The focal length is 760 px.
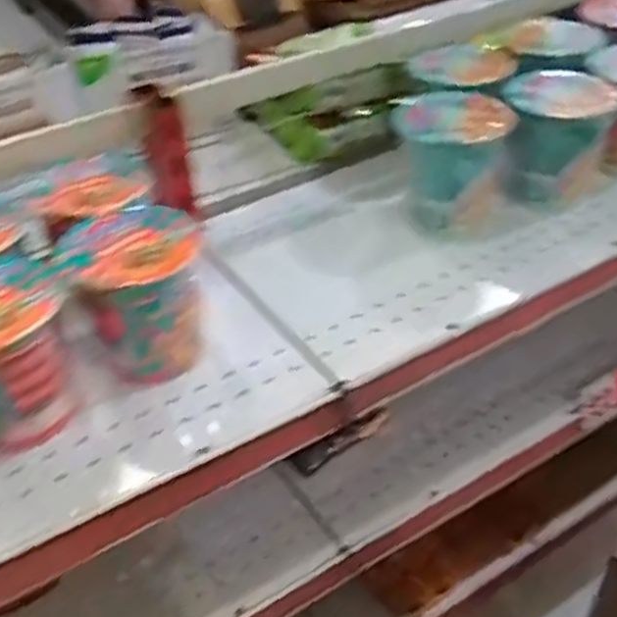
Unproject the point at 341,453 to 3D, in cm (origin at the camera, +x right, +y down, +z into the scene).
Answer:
(3.7, 16.1, 83.3)

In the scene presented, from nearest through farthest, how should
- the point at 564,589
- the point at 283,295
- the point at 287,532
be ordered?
the point at 283,295 < the point at 287,532 < the point at 564,589

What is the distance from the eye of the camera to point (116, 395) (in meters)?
0.611

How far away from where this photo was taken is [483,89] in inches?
29.17

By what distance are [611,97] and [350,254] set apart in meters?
0.289

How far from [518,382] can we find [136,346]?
1.610 ft

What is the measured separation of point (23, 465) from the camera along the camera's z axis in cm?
54.7

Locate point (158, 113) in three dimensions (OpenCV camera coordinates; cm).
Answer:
(-13.8, -17.9, 70.8)

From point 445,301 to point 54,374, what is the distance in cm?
33.9

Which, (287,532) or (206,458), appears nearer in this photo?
(206,458)

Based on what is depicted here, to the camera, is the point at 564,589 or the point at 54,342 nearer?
the point at 54,342

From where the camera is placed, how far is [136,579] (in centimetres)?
73.2

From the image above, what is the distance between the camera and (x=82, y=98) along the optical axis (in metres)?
0.809

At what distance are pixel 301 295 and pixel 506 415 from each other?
13.08 inches

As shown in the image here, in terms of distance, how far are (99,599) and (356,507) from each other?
273mm

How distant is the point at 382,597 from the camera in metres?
1.013

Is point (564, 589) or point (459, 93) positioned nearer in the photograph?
point (459, 93)

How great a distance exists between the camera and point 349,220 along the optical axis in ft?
2.541

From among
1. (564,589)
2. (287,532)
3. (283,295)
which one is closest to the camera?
(283,295)

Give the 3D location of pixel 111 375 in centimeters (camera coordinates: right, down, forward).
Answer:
(-15.9, 5.4, 61.3)

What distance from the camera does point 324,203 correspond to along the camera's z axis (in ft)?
2.629

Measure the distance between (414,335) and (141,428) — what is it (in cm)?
24.1

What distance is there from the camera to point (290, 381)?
0.617 m
